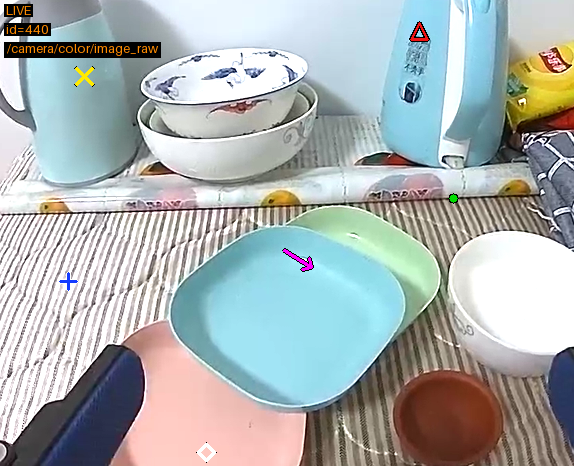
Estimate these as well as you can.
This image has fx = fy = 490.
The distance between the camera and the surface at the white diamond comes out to 295 millimeters.
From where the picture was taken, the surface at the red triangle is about 454 millimeters away.
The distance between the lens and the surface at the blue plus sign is 422 millimeters.
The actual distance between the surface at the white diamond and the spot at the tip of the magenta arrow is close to 159 millimeters.
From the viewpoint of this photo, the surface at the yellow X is 467 millimeters away.
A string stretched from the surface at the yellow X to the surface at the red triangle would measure 355 millimeters.
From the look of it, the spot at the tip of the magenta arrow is 371 millimeters from the camera.
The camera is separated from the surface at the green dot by 486 millimeters.
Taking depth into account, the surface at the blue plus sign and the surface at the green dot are 394 millimeters apart.
